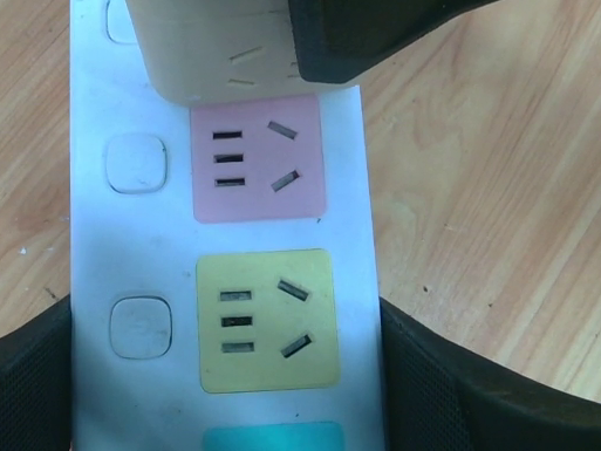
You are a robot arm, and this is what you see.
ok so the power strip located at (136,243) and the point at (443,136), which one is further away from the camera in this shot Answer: The point at (443,136)
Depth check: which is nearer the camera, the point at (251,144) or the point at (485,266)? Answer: The point at (251,144)
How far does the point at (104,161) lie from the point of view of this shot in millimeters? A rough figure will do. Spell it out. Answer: One hundred twenty-eight millimetres
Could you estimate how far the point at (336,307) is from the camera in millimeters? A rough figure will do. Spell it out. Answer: One hundred twenty-six millimetres
